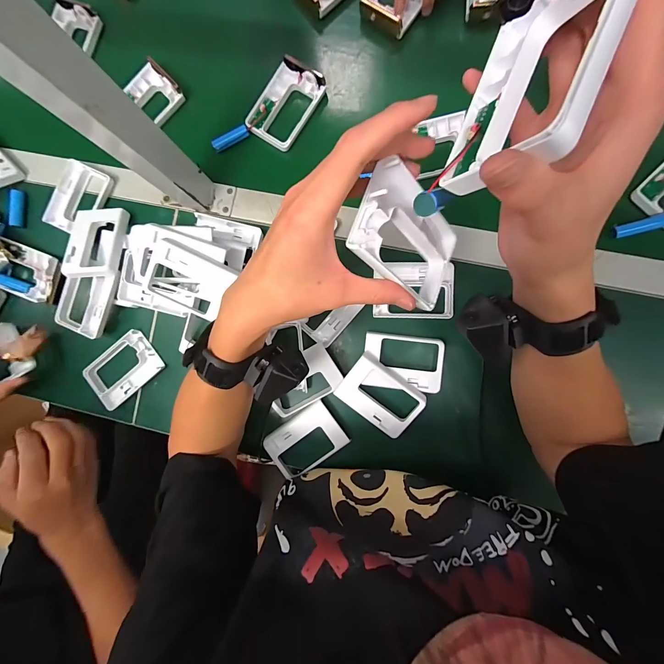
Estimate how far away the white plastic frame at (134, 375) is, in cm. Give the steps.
Endpoints: (94, 393), (152, 345)
True size ~ 9.9 cm
Size in pixels = sqrt((152 - 94)**2 + (393 - 345)**2) = 75 px
Focal length ~ 310 px
Distance from the camera = focal length * true size / size in pixels = 310 * 9.9 / 75 = 40.9 cm
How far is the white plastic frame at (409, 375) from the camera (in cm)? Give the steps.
Endpoints: (364, 350), (443, 359)
True size ~ 9.5 cm
Size in pixels = sqrt((443 - 364)**2 + (359 - 350)**2) = 80 px
Distance from the camera = focal length * true size / size in pixels = 310 * 9.5 / 80 = 36.8 cm
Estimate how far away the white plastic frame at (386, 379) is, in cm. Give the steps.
Endpoints: (349, 371), (412, 421)
True size ~ 9.6 cm
Size in pixels = sqrt((412 - 349)**2 + (421 - 371)**2) = 80 px
Distance from the camera = focal length * true size / size in pixels = 310 * 9.6 / 80 = 37.2 cm
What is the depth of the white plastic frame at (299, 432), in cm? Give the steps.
Endpoints: (273, 463), (335, 420)
True size ~ 9.3 cm
Size in pixels = sqrt((335 - 273)**2 + (463 - 420)**2) = 75 px
Distance from the camera = focal length * true size / size in pixels = 310 * 9.3 / 75 = 38.4 cm
